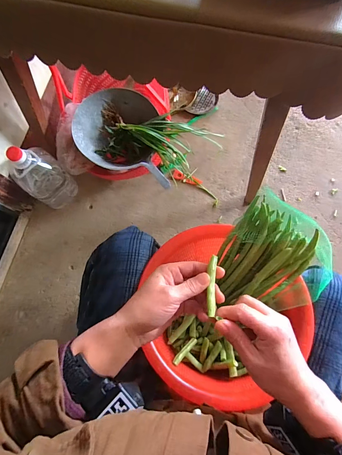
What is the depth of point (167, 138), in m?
0.715
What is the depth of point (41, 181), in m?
0.713
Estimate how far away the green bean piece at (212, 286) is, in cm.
31.0
